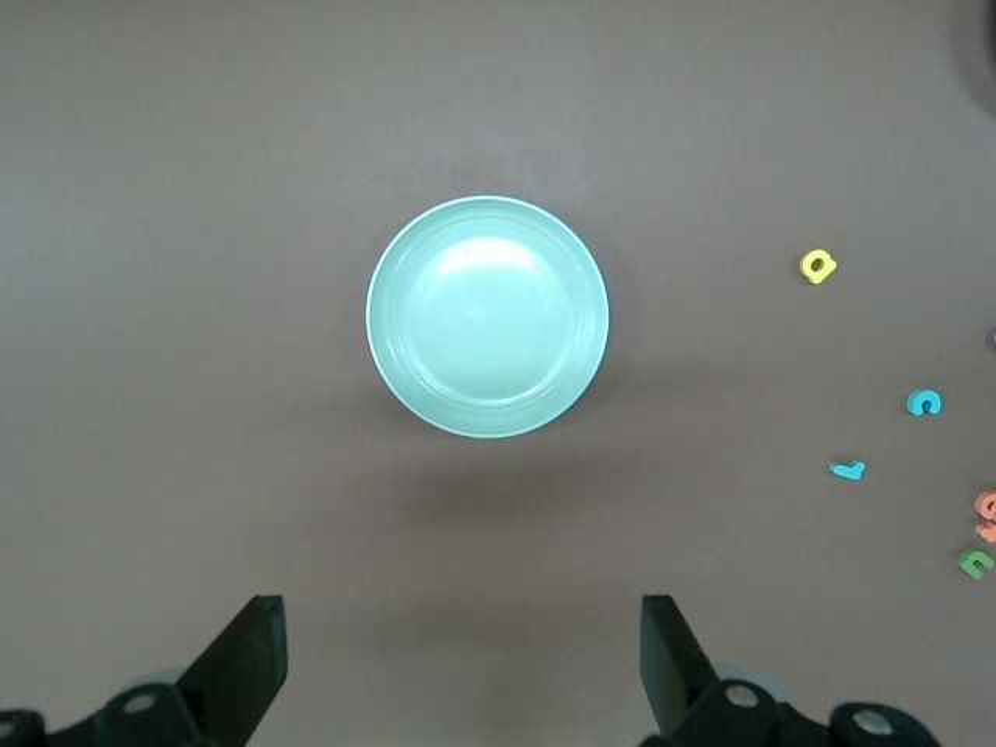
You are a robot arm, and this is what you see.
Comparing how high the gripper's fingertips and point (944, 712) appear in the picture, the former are higher.
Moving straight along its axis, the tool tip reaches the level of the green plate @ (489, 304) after 0.355m.
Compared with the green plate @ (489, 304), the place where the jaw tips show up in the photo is lower.
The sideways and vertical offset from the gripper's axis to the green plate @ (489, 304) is 0.002m left and 0.096m up.
